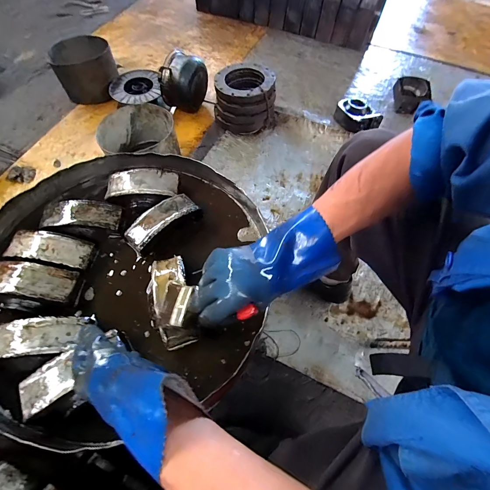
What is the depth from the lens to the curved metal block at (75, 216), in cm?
58.3
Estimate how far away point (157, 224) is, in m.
0.56
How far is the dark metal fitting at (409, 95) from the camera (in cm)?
138.5
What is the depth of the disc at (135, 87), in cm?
127.0
